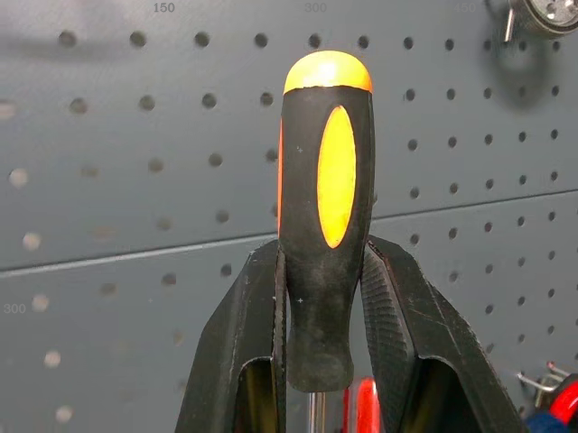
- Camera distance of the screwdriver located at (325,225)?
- Around 8.2 cm.
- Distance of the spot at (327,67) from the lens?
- 8.1 cm from the camera.
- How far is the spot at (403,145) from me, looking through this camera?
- Around 18.2 cm.
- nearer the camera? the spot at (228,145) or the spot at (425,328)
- The spot at (425,328) is nearer the lens.
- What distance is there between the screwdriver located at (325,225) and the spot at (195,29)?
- Roughly 11.6 cm.
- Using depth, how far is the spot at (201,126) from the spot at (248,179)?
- My estimate is 3.1 cm.
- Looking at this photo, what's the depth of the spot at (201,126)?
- The camera is 15.4 cm from the spot at (201,126).
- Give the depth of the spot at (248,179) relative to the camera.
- Around 16.3 cm.
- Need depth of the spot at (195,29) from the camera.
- Roughly 14.9 cm.
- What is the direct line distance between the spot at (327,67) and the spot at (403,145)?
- approx 11.3 cm
